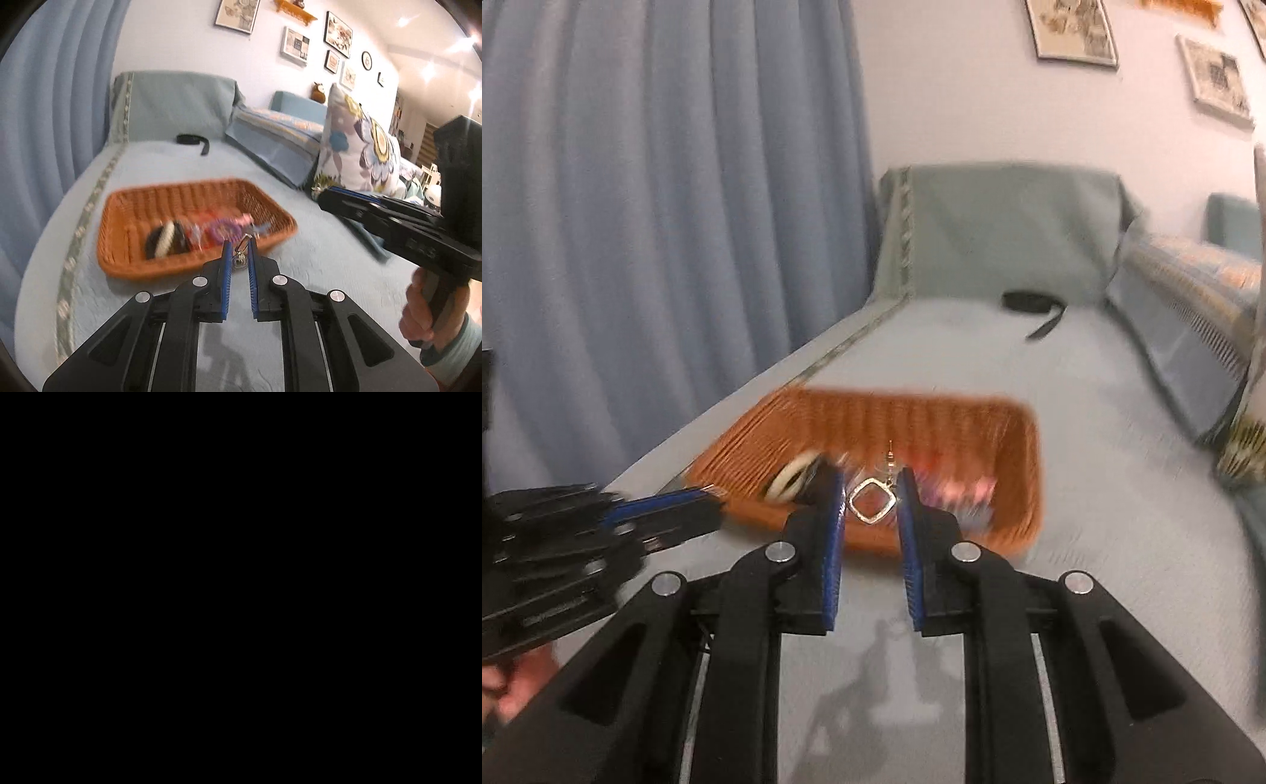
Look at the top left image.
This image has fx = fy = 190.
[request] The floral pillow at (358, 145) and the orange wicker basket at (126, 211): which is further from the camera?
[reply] The floral pillow.
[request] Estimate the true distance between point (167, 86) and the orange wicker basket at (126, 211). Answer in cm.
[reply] 95.5 centimetres.
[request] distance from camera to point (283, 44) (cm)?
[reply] 111.6 centimetres.
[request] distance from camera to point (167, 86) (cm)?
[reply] 90.0 centimetres.
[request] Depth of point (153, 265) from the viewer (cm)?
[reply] 17.3 centimetres.
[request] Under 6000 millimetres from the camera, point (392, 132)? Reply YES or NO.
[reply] YES.
